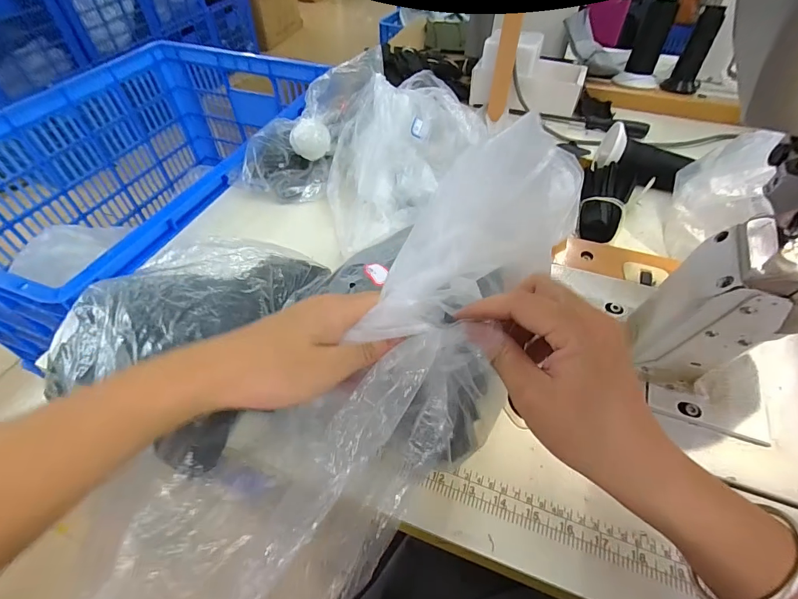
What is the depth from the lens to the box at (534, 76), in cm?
66.6
